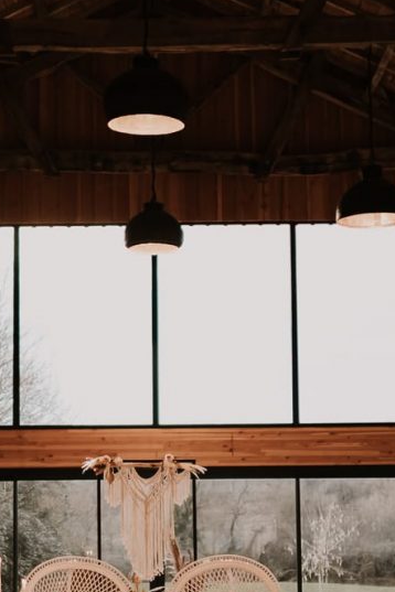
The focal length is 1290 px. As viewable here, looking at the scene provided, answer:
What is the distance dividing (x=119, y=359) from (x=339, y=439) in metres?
2.41

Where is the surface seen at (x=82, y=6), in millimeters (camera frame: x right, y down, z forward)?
(-1201, -2989, 13701)

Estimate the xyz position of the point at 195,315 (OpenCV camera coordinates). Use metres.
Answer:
(-0.02, 0.21, 13.49)

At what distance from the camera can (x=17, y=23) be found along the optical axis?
379 inches

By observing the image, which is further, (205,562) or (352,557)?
(352,557)

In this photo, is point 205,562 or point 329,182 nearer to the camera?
point 205,562

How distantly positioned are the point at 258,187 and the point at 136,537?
14.0ft

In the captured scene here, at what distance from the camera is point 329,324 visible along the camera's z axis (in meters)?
13.5

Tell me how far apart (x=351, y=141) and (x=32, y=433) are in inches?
177

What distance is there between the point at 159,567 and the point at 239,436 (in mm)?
2312

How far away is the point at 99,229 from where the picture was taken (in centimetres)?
1364

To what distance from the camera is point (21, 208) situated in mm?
13591

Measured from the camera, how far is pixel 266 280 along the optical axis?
13.6m

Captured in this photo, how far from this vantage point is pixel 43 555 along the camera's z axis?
510 inches

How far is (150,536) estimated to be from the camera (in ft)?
36.6

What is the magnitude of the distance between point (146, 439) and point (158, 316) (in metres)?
1.31

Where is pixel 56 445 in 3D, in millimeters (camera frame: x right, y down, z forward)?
(-1437, 1529, 13053)

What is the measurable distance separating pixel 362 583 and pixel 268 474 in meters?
1.46

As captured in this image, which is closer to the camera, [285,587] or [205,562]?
[205,562]

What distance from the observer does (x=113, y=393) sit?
13.3 metres

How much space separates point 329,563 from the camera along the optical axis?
13.0 meters
